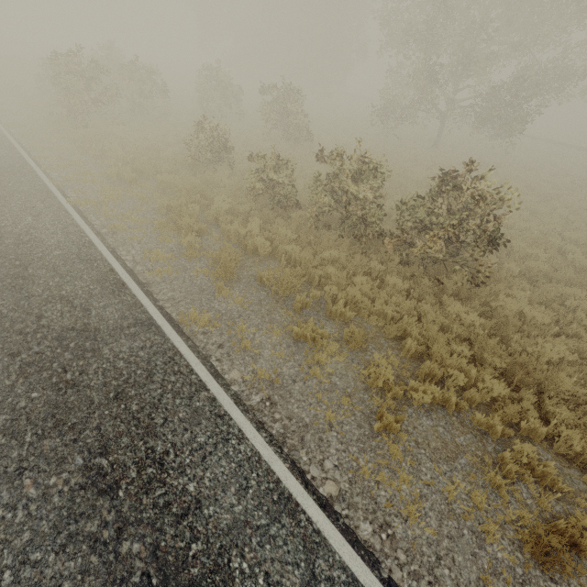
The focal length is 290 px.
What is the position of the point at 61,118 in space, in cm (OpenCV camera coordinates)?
(-1301, -981, 1648)

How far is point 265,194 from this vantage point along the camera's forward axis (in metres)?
12.1

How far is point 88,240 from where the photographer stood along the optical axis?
7828mm

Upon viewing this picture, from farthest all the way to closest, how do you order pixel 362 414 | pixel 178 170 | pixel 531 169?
pixel 531 169 > pixel 178 170 > pixel 362 414

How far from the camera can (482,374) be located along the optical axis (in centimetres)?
558

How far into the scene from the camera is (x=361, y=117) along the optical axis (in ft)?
106

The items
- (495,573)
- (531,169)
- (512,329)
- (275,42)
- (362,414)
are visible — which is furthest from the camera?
(275,42)

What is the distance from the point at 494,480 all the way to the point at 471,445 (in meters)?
0.60

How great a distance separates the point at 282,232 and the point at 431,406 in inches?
238

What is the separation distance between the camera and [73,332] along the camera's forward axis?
538 centimetres

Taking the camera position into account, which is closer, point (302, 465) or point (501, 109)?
point (302, 465)

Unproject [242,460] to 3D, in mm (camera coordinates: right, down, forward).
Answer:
(-709, 2330, 4086)

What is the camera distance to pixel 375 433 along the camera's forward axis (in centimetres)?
480

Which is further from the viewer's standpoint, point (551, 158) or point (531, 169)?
point (551, 158)

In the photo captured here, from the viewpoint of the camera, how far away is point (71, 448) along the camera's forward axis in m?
3.89

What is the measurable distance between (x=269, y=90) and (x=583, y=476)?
20341mm

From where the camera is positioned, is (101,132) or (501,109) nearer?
(101,132)

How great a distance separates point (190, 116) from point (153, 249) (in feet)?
56.6

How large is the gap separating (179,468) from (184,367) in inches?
65.7

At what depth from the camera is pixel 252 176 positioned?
10.3 metres

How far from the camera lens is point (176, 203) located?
9.80 meters
